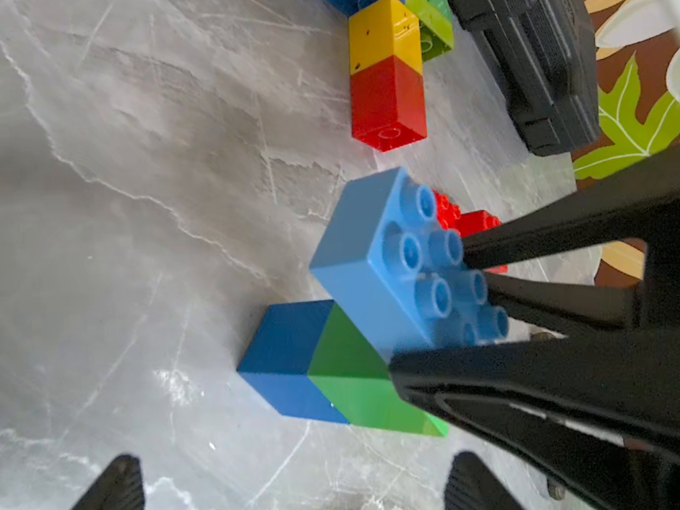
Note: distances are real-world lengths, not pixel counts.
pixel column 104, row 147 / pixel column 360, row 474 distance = 18.5 cm
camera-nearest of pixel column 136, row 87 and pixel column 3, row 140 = pixel column 3, row 140
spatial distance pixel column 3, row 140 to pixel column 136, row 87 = 5.3 cm
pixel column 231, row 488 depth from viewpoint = 18.9 cm
